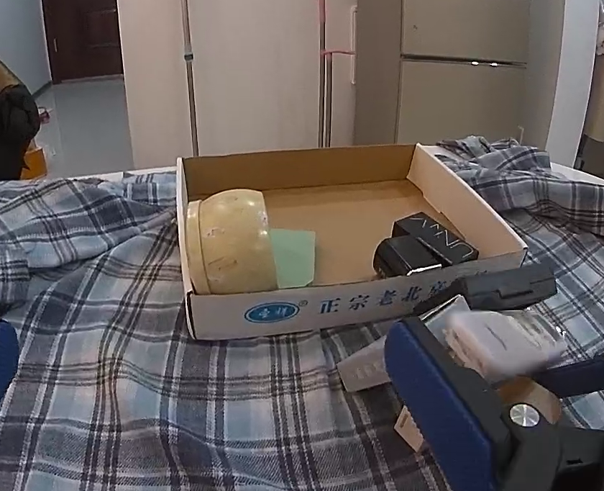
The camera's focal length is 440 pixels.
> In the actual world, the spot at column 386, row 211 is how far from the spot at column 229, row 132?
~1462 mm
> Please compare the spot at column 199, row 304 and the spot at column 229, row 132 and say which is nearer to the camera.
The spot at column 199, row 304
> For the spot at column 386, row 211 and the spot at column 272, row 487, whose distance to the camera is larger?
The spot at column 386, row 211
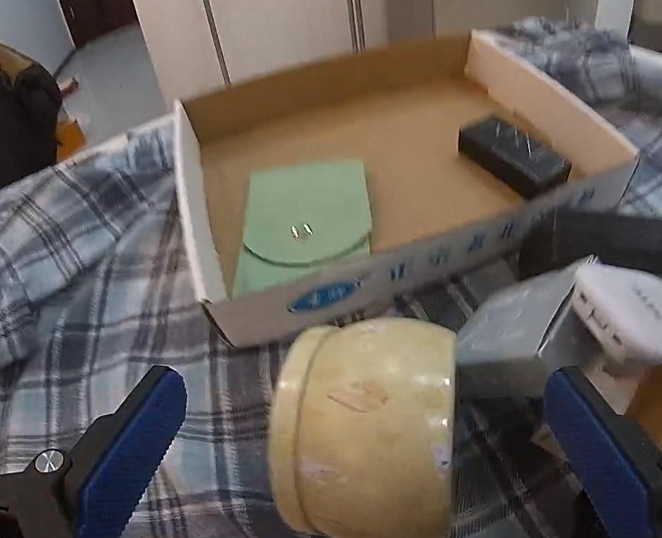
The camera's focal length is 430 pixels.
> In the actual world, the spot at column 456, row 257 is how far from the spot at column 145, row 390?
~145 mm
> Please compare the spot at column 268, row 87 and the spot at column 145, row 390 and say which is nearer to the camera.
The spot at column 145, row 390
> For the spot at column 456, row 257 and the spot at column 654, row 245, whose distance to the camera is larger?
The spot at column 456, row 257
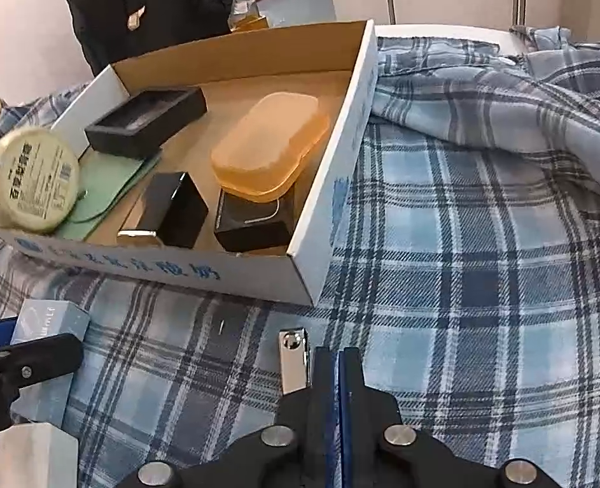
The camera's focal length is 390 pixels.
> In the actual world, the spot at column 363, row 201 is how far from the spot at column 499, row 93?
~89 mm
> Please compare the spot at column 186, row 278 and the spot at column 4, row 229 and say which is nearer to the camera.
The spot at column 186, row 278
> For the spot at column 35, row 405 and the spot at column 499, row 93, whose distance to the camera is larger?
The spot at column 499, row 93
